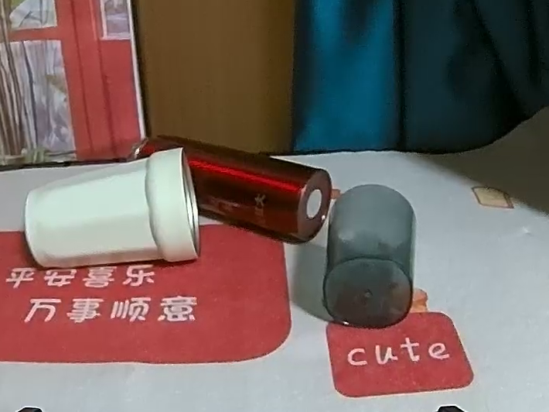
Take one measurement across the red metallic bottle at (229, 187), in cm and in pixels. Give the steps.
True size ≈ 6.6 cm
Opposite edges: (220, 221), (240, 150)
Apparent size = sqrt((240 - 220)^2 + (221 - 150)^2) = 74 px
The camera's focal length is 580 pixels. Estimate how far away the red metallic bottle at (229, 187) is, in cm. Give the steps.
Distance = focal length * true size / apparent size = 580 * 6.6 / 74 = 51.7 cm
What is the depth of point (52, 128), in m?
0.834
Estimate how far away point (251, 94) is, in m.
0.698
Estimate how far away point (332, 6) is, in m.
0.541
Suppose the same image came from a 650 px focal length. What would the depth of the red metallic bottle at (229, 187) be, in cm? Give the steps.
Distance = focal length * true size / apparent size = 650 * 6.6 / 74 = 58.0 cm
